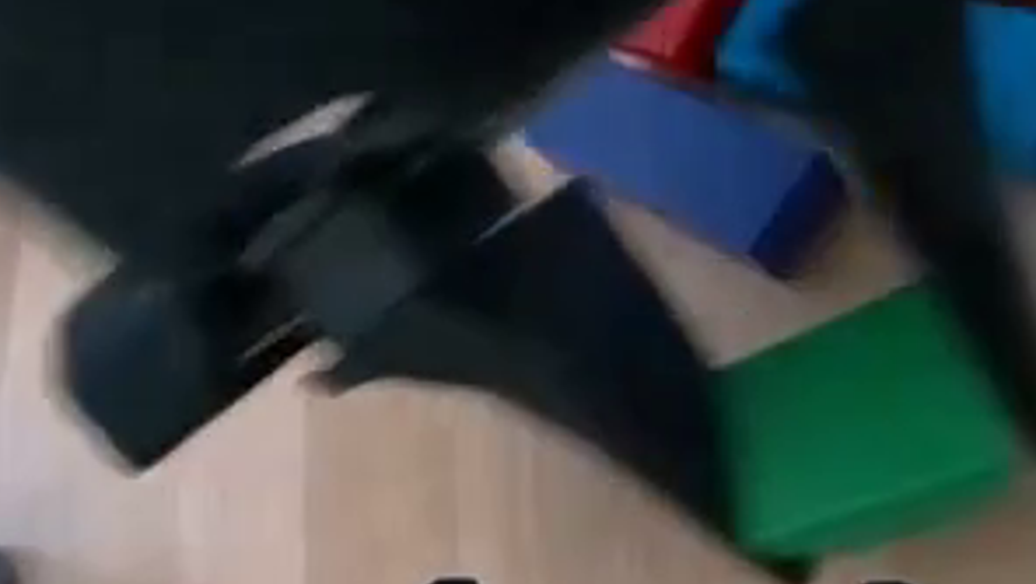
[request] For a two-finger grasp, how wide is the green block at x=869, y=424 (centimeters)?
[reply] 3.9 cm.
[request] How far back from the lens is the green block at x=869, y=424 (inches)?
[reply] 6.4 in.
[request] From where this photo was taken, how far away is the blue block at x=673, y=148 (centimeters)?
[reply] 23.7 cm.
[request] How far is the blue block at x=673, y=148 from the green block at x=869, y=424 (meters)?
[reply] 0.098 m.
